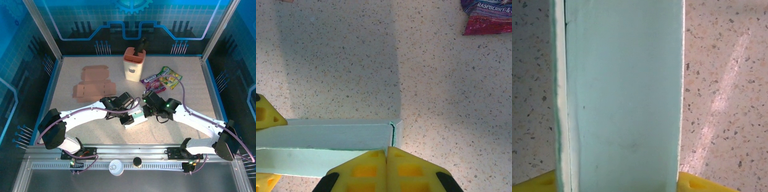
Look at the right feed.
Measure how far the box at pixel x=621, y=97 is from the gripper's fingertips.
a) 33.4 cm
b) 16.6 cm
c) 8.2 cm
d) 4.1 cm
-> d) 4.1 cm
